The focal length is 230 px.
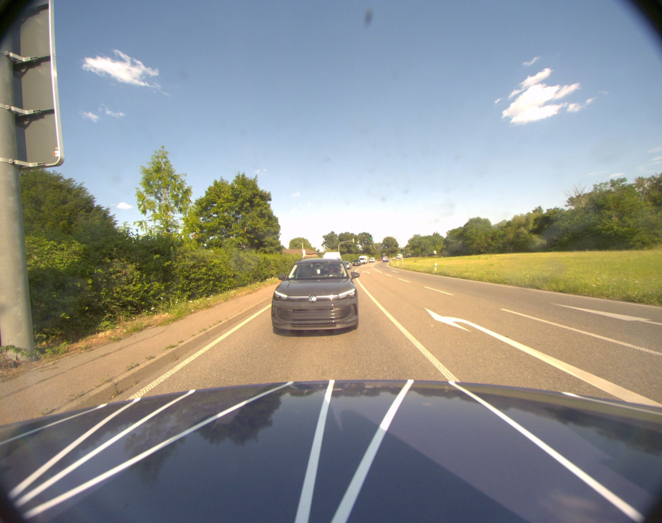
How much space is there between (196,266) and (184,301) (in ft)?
5.21

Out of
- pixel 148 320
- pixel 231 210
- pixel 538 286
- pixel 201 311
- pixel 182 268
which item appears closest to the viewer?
pixel 148 320

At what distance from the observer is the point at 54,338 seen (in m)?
4.41

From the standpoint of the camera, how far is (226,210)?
2129 cm

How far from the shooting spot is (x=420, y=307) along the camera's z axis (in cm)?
777

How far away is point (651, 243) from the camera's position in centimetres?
3677

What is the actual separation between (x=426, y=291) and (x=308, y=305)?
28.6ft

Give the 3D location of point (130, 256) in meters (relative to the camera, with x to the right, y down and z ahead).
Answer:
(-5.46, -0.20, 6.29)

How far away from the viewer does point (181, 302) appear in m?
7.83

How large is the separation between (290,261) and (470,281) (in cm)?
1575

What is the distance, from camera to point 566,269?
52.1ft

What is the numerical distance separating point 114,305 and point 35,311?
1433 mm

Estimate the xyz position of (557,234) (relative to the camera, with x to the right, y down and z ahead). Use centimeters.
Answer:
(6159, -810, 6352)

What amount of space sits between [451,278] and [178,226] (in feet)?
62.9

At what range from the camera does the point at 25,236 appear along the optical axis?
34.9 feet

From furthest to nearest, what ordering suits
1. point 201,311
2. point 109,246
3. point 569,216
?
point 569,216, point 201,311, point 109,246

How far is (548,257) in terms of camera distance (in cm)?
2468

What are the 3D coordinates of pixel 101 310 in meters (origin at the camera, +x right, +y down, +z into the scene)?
(-5.16, 1.03, 5.19)

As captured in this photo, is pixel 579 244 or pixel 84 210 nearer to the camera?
pixel 84 210

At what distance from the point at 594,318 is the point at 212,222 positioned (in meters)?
26.4

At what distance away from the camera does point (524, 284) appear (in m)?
11.2

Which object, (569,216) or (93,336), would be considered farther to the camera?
(569,216)

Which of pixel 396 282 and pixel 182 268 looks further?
pixel 396 282
